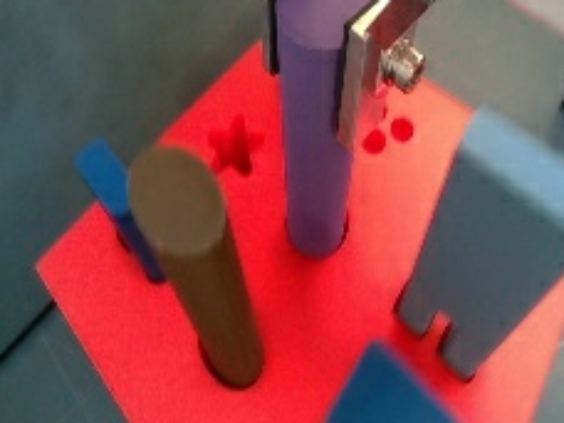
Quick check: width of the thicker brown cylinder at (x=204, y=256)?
Best guess: 21 millimetres.
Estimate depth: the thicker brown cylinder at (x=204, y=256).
104 millimetres, roughly.
